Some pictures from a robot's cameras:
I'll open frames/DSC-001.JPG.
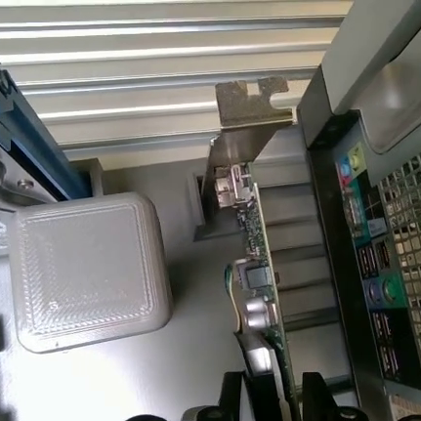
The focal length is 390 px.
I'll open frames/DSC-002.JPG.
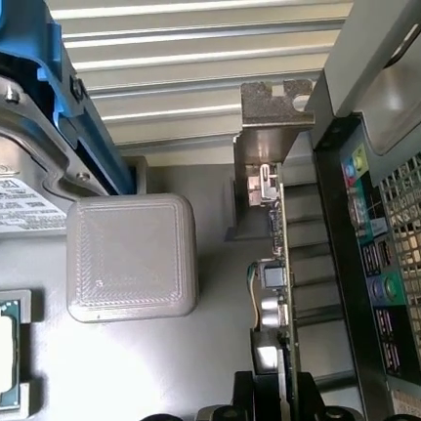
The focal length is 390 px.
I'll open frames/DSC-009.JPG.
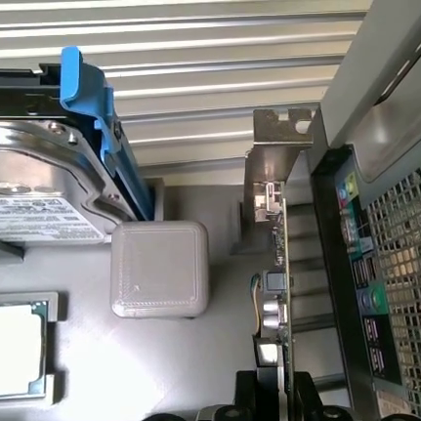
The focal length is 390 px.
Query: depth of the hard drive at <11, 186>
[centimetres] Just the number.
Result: 14.2
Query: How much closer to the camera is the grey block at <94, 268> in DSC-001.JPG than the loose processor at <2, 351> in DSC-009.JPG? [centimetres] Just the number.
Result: 14.6
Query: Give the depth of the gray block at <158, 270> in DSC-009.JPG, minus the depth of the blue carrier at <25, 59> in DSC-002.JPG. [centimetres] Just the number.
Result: 2.7
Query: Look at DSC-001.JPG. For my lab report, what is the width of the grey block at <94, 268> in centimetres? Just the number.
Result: 2.8
